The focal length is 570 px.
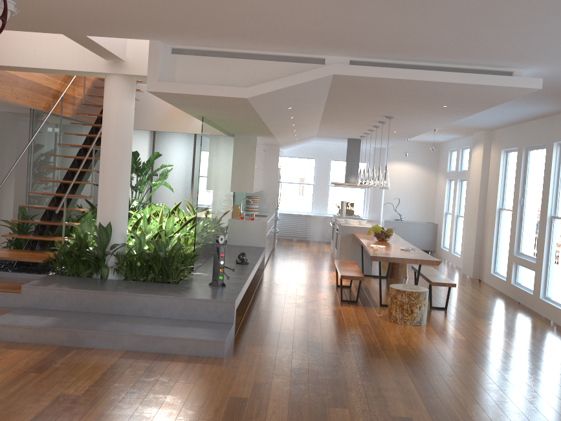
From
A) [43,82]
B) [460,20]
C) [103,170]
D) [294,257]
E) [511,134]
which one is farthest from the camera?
[294,257]

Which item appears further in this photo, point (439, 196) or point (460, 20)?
point (439, 196)

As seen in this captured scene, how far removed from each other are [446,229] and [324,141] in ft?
11.7

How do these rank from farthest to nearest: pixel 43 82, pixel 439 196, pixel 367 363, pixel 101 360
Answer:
1. pixel 439 196
2. pixel 43 82
3. pixel 367 363
4. pixel 101 360

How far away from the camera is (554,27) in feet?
12.0

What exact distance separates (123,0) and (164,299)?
9.46ft

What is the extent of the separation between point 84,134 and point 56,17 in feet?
13.3

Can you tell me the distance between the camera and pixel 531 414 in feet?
13.7

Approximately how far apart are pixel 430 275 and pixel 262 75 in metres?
4.22

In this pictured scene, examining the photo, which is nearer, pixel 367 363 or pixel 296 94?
pixel 367 363

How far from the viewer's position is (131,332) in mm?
5076

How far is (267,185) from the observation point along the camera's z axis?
40.6 ft

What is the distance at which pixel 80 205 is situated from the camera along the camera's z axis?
9.20 meters

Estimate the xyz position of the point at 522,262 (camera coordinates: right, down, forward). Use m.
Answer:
(3.60, 0.77, 8.44)

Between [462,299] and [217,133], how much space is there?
4.30 meters

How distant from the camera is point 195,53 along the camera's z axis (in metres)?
5.15

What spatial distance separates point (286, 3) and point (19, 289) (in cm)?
398

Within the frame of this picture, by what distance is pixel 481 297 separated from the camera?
341 inches

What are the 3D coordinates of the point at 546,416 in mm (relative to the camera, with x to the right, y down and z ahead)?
(1948, 1507, 4171)

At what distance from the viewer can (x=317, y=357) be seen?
5213 millimetres

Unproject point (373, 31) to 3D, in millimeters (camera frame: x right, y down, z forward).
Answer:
(675, -1298, 4119)

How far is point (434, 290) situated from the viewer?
29.3ft

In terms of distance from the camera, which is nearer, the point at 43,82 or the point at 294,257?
the point at 43,82
